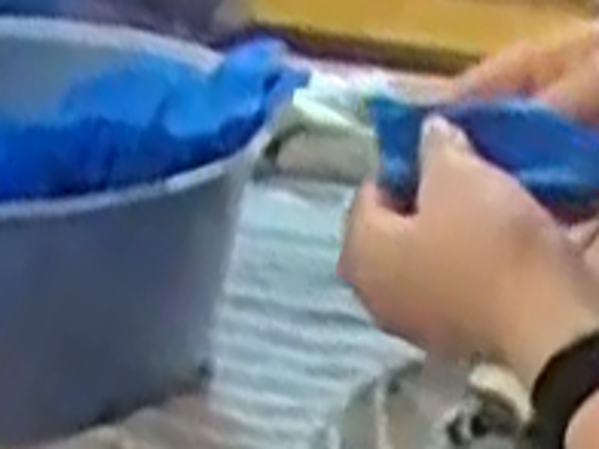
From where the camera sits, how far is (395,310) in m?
0.751

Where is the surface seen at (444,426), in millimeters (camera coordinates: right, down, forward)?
(52, 73, 731)

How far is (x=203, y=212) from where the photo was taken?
2.449ft

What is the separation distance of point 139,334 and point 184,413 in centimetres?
3.8

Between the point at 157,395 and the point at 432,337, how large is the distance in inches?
4.89

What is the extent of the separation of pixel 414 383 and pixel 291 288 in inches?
4.52

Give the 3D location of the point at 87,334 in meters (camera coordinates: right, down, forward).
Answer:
(-0.079, 0.041, 0.757)

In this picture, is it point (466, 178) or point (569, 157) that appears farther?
point (569, 157)

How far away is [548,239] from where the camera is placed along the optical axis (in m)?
0.694

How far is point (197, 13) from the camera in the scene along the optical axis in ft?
3.924

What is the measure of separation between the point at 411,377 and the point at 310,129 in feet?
0.695

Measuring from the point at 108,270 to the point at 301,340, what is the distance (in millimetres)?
114

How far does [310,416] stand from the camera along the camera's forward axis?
0.752 metres

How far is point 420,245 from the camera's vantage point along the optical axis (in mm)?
722

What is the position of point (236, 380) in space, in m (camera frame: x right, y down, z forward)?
(-0.024, 0.060, 0.787)

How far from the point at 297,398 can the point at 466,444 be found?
7.5 centimetres

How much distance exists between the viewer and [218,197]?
748 mm

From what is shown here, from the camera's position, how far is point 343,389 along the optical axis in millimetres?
776

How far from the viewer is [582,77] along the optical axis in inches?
36.01
